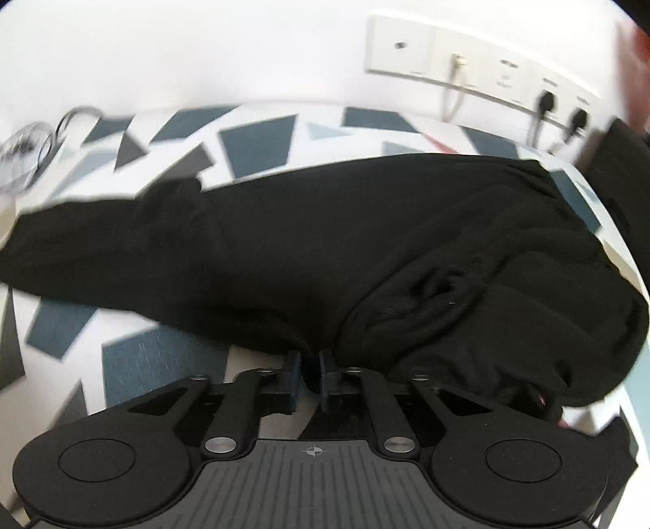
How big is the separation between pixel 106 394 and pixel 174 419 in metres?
0.15

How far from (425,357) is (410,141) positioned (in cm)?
29.1

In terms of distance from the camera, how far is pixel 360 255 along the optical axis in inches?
8.49

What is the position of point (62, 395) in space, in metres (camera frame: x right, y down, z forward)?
(-0.186, 0.084, 0.160)

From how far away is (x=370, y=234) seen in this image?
23.0 cm

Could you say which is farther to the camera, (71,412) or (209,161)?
(209,161)

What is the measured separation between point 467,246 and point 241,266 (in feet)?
0.57

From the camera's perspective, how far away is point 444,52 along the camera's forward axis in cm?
29.7

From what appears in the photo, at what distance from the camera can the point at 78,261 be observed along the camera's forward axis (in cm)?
21.2

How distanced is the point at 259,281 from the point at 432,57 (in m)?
0.39

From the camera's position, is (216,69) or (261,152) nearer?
(261,152)

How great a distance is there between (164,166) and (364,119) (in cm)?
26.6

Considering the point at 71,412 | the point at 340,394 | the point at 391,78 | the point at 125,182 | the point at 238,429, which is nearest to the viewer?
the point at 238,429

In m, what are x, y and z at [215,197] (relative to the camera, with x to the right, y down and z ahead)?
(-0.085, -0.077, 0.257)

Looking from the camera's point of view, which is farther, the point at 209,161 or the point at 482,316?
the point at 209,161

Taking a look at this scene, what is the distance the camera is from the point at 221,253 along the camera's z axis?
0.695 ft

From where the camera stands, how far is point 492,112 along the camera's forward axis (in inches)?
13.92

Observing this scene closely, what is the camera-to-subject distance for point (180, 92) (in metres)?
0.39

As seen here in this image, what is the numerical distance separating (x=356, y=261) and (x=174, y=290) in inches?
5.04

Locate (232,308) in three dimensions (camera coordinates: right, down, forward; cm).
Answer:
(-4.9, 1.5, 18.8)

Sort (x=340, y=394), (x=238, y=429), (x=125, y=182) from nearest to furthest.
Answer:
(x=238, y=429)
(x=340, y=394)
(x=125, y=182)

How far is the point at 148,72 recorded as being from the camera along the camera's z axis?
0.35 metres

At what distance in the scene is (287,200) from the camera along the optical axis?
256 millimetres
